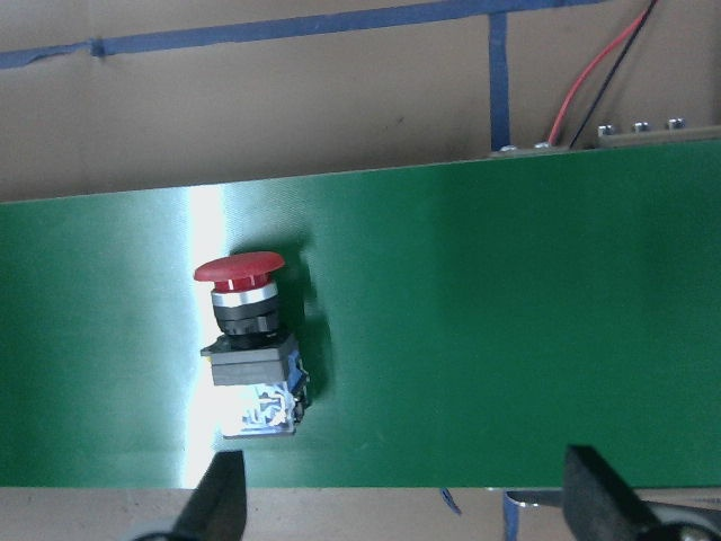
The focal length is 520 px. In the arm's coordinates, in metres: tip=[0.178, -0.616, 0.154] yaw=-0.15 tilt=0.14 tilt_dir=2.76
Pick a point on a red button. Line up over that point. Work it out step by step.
Red button: pixel (241, 271)
Going straight down, the gripper lands at: (414, 384)
Offset right in the picture: about -0.071 m
Offset up in the picture: about 0.056 m
Picture right, in the arm's axes = (cos(yaw), sin(yaw)) = (cos(-0.15), sin(-0.15)) = (0.989, -0.149)
Picture up, in the arm's axes = (-sin(yaw), cos(yaw)) = (0.149, 0.989)
Move = offset right * picture right + offset up * picture up = -0.071 * (0.989, -0.149) + 0.056 * (0.149, 0.989) = (-0.062, 0.066) m
Target = tip + move = (0.178, -0.616) + (-0.062, 0.066) = (0.116, -0.550) m
Distance to move = sqrt((-0.062)^2 + 0.066^2) = 0.091 m
Already lined up (within 0.02 m)? 0.091 >= 0.02, so no
